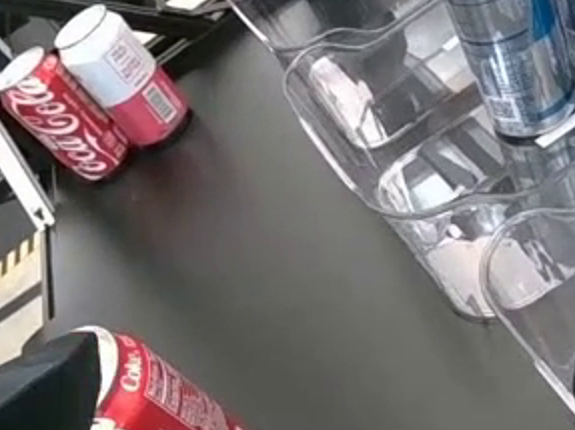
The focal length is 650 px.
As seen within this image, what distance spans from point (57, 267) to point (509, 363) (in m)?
0.419

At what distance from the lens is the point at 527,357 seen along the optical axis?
1.058ft

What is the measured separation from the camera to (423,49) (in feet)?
1.698

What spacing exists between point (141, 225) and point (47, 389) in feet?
1.613

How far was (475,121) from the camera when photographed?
1.447 ft

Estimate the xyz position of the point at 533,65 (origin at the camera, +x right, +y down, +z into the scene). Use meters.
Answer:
(0.137, -0.083, 0.367)

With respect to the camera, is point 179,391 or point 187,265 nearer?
point 179,391

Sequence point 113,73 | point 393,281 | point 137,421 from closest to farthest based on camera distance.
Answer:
point 137,421 < point 393,281 < point 113,73

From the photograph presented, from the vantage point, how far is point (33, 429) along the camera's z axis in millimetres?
82

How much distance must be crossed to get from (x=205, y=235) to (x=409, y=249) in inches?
7.00

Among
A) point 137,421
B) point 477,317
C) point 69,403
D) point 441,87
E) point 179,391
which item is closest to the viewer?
point 69,403

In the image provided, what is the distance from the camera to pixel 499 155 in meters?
0.413

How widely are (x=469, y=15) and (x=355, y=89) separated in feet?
0.589

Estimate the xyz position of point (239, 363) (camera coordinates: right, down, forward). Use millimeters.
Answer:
(-31, 95, 412)

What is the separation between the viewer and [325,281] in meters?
0.420

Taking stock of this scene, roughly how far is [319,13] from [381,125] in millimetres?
216

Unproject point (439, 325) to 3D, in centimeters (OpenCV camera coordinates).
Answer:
(8.4, 6.1, 35.8)

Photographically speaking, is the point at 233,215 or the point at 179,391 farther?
the point at 233,215

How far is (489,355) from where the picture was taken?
0.333 meters

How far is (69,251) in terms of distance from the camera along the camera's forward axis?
0.599 meters

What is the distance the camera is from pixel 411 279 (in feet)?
1.273

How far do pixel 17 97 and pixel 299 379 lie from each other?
365 mm

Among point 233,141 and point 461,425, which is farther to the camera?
point 233,141
